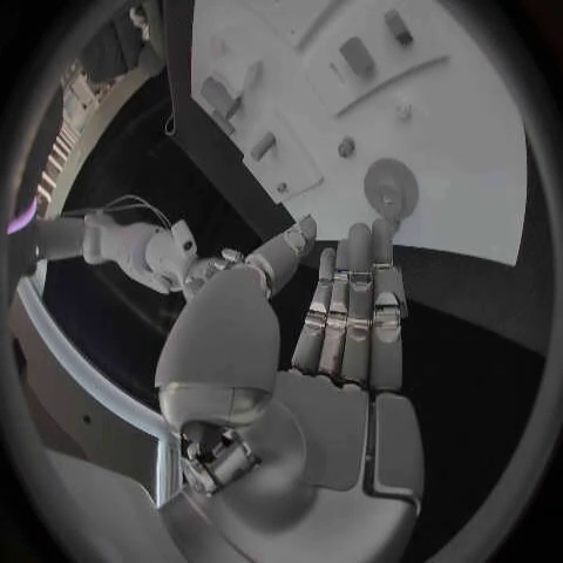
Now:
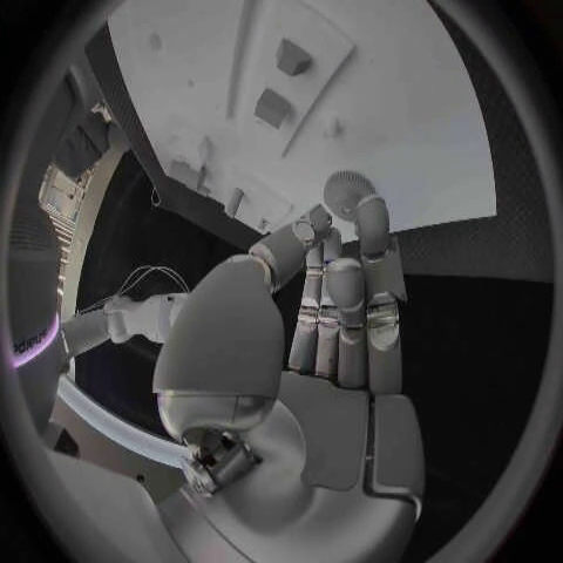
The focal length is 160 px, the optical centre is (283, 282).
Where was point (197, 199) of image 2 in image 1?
[216, 139]
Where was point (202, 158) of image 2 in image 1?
[244, 86]
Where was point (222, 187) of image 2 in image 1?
[252, 128]
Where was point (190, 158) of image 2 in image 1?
[231, 81]
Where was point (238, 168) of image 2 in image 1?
[281, 111]
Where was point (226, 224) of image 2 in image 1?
[235, 181]
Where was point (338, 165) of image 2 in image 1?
[391, 152]
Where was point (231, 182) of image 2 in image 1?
[266, 125]
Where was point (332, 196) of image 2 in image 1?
[374, 181]
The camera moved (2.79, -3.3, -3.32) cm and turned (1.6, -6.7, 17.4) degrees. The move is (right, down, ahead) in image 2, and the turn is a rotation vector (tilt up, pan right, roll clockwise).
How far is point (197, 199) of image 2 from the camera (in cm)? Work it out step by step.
Match in image 1: (216, 139)
Lens distortion: too large to triangulate
Depth by eye ≈ 38.1 cm
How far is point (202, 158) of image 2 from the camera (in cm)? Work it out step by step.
Match in image 1: (244, 86)
Lens distortion: too large to triangulate
Depth by eye ≈ 18.1 cm
